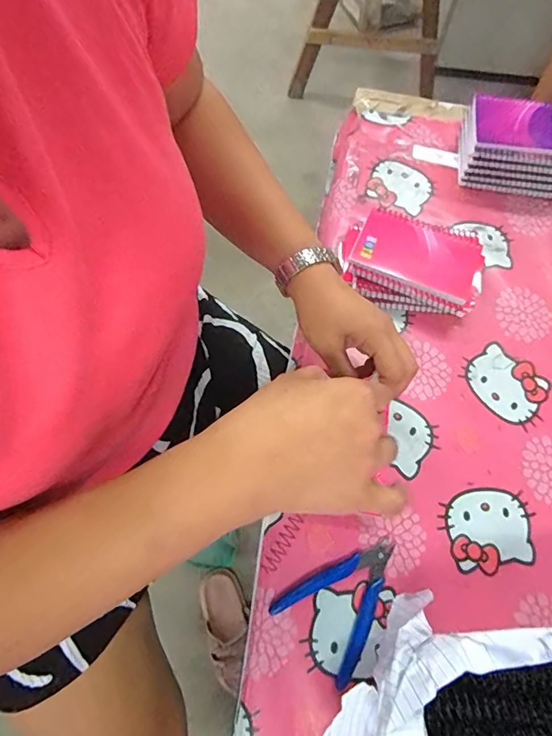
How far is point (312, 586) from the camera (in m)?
0.400
